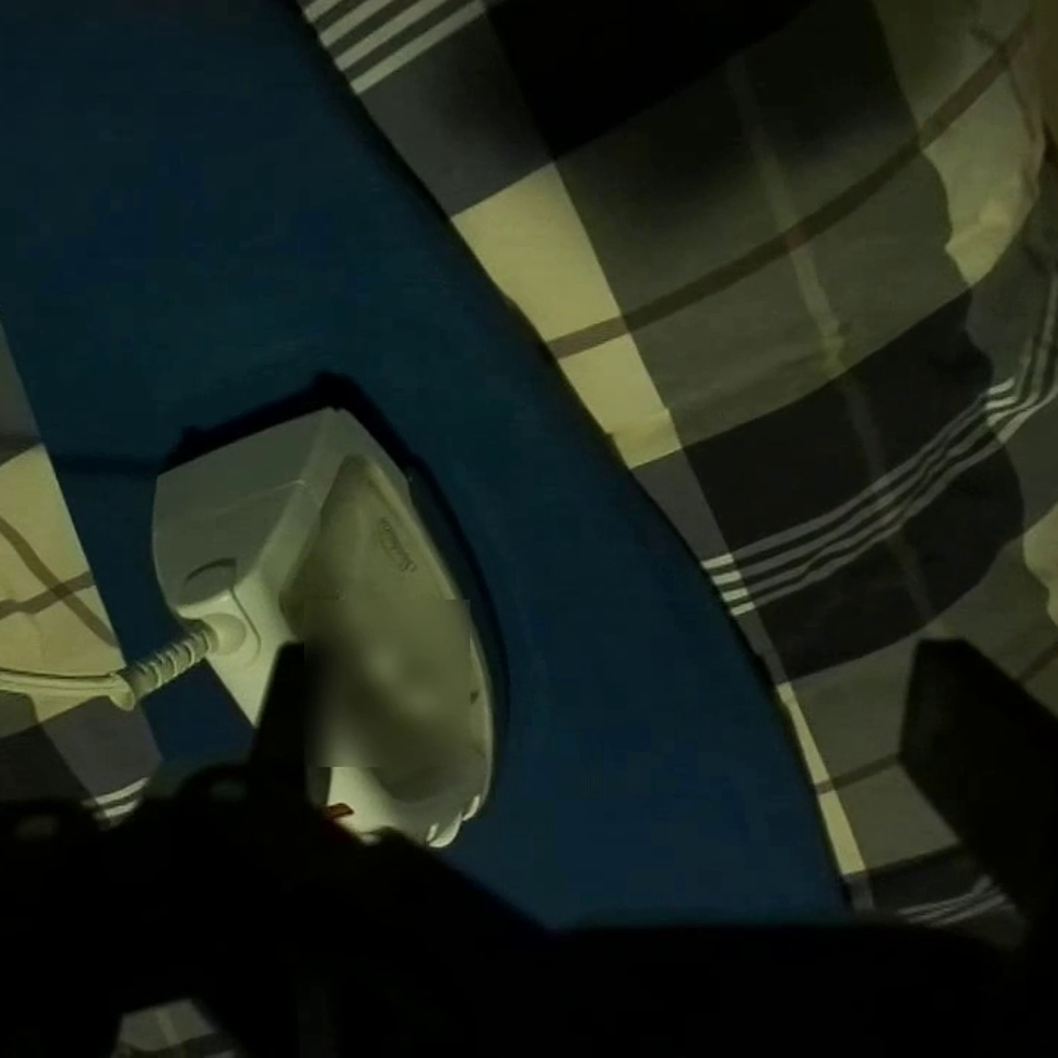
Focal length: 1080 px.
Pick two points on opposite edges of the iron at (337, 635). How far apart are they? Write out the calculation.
Real span ≈ 21.0 cm
Edges: (232, 441), (449, 842)
Span in the image = √((449 - 232)² + (842 - 441)²) = 456 px
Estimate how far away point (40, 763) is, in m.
0.663
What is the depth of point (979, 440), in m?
0.534
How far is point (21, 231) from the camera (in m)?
0.459
